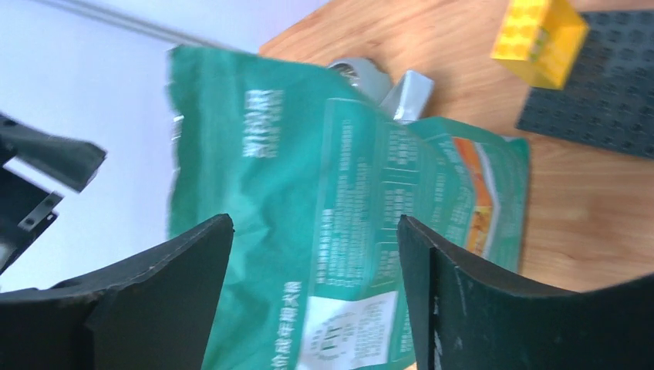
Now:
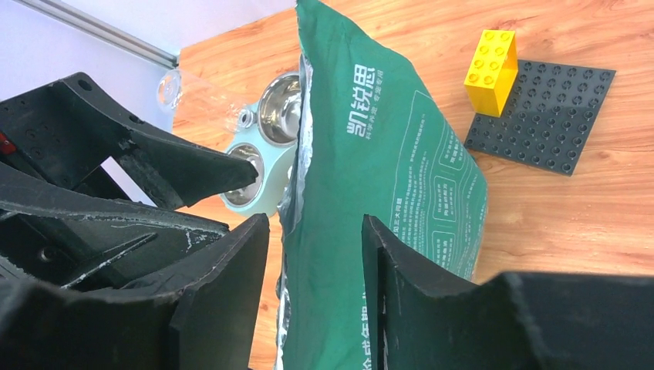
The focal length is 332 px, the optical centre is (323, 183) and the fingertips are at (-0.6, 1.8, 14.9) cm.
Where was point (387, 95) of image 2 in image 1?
[292, 111]
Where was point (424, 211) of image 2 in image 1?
[367, 221]
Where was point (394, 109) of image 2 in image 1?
[304, 123]
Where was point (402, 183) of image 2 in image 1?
[330, 195]
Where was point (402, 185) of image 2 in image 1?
[329, 196]
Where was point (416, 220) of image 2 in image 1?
[354, 232]
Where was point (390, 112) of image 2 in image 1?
[299, 127]
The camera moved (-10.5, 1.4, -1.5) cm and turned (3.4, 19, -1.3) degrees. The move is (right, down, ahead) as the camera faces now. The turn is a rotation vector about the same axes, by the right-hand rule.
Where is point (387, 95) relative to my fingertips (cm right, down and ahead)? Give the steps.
In image 1: (292, 111)
Lens distortion: small
With the camera's turn undone = (292, 111) rotated by (-3.4, -19, 1.3) degrees = (176, 124)
Shift in x = 176 - 387 = -211 px
Pixels from centre = 176 - 323 = -147 px
Depth = (focal length * move right - pixels from centre * move ahead) / shift = (332 * (-10.5) - (-147) * (-1.5)) / (-211) = (-3486 - 220.5) / (-211) = -3706.5 / (-211) = 17.6 cm
Right of the camera = (x - centre x) * depth / focal length = (387 - 323) * 17.6 / 332 = 3.4 cm
Down from the camera = (y - centre y) * depth / focal length = (95 - 183) * 17.6 / 332 = -4.7 cm
From the fingertips = (right, down, depth) - fingertips = (3.4, -4.7, 17.6) - (-0.6, 1.8, 14.9) = (4.0, -6.5, 2.7) cm
If I closed now, would that point be between the fingertips? no
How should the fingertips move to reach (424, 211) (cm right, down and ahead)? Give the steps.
In image 1: (367, 221)
Lens distortion: small
With the camera's turn undone = (367, 221) rotated by (-3.4, -19, 1.3) degrees = (254, 242)
Shift in x = 254 - 424 = -170 px
Pixels from centre = 254 - 323 = -69 px
Depth = (focal length * move right - pixels from centre * move ahead) / shift = (332 * (-10.5) - (-69) * (-1.5)) / (-170) = (-3486 - 103.5) / (-170) = -3589.5 / (-170) = 21.1 cm
Right of the camera = (x - centre x) * depth / focal length = (424 - 323) * 21.1 / 332 = 6.4 cm
Down from the camera = (y - centre y) * depth / focal length = (211 - 183) * 21.1 / 332 = 1.8 cm
From the fingertips = (right, down, depth) - fingertips = (6.4, 1.8, 21.1) - (-0.6, 1.8, 14.9) = (7.0, 0.0, 6.2) cm
If I closed now, would that point be between the fingertips? no
